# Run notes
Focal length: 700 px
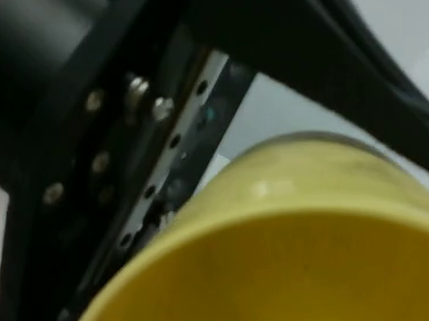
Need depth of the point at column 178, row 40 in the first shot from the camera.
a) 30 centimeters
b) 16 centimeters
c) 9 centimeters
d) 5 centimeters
b
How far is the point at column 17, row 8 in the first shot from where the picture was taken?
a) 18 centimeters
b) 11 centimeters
a
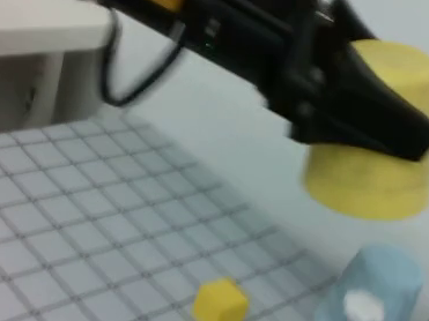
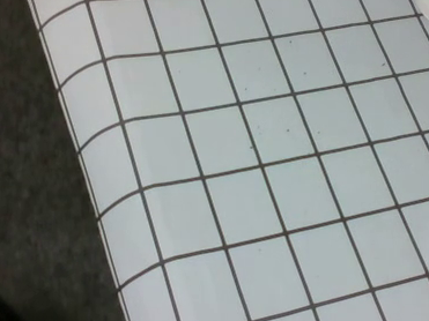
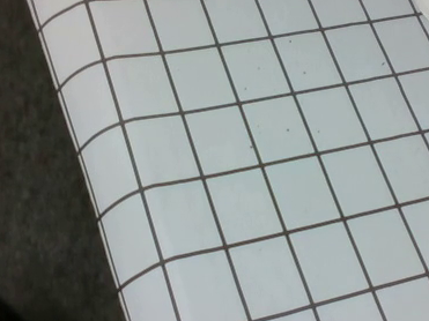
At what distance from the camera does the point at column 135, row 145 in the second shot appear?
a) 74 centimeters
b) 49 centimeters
a
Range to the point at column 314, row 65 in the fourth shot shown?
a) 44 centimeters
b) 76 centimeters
a
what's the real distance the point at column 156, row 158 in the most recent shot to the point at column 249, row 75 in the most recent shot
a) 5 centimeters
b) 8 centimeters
b
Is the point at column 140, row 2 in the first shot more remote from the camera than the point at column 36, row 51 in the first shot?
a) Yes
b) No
b
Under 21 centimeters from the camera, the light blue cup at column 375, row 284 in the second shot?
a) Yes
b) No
b
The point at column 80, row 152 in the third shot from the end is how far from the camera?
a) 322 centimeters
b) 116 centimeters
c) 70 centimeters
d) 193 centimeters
c
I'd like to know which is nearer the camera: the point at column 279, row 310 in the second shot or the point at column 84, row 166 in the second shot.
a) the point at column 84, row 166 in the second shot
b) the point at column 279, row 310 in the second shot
b
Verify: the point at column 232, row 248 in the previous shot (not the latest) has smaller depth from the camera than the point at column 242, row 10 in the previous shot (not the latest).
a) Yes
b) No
a
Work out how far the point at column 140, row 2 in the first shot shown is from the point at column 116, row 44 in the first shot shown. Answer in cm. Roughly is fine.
1 centimeter
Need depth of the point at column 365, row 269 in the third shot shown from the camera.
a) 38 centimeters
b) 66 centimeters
a
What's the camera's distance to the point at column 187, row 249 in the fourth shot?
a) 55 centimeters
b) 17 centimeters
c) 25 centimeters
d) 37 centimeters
d
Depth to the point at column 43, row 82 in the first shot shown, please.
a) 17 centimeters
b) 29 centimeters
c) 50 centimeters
a
